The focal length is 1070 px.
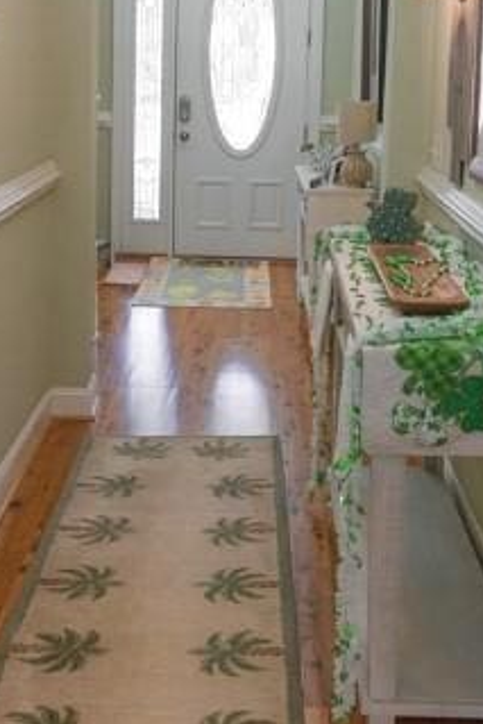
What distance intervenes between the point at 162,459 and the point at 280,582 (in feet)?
3.18

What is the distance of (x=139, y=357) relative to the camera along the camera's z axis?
198 inches

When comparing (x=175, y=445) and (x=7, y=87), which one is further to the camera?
(x=175, y=445)

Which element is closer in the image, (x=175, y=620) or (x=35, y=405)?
(x=175, y=620)

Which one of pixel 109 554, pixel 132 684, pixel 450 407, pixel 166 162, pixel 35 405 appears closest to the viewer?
pixel 450 407

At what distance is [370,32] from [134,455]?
2824mm

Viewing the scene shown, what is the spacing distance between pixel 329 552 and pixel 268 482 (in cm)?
53

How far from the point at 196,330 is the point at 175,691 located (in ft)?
10.2

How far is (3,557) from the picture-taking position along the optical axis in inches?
122

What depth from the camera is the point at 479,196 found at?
302 cm

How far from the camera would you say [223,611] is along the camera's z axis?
9.25 feet

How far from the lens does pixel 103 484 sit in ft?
11.8

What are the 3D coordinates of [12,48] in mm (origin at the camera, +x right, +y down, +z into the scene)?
(-715, -973, 3215)

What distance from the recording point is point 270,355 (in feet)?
16.7

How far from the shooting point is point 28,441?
3.82 metres

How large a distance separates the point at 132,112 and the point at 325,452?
12.9 feet

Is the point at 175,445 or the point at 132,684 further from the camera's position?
the point at 175,445

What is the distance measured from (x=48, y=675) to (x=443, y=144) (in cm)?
208

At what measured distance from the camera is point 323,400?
3474mm

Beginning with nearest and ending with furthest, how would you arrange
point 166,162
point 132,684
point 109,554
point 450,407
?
1. point 450,407
2. point 132,684
3. point 109,554
4. point 166,162

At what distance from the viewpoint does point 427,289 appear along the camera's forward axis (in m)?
2.38

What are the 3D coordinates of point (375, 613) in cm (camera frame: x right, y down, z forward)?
(26, 48, 223)

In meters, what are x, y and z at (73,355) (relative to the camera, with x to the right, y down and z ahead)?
(-0.65, -0.03, 4.20)
